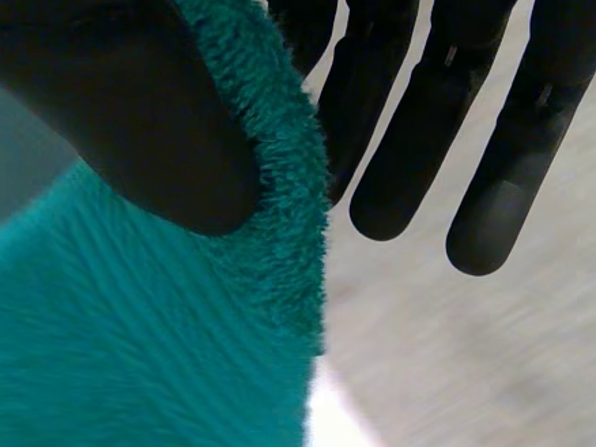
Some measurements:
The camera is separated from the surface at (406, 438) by 0.528 m.
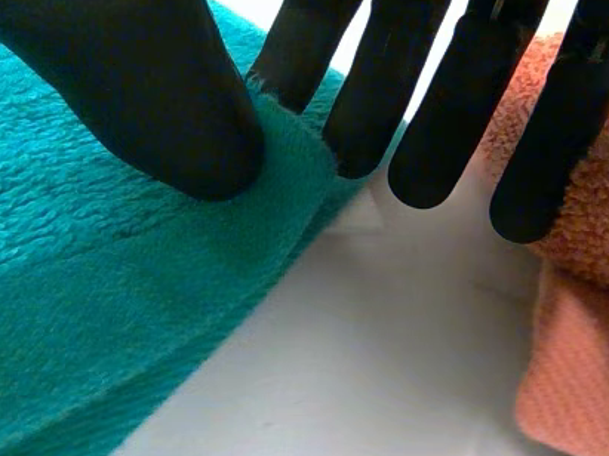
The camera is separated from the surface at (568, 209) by 0.113 m.
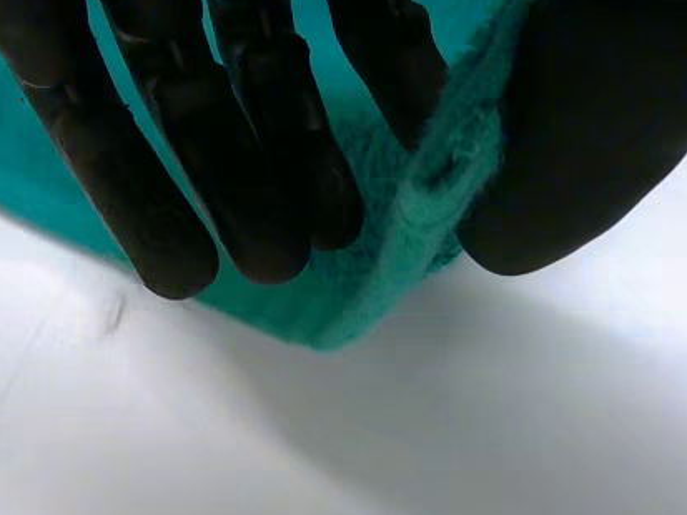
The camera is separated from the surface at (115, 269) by 0.239 m.
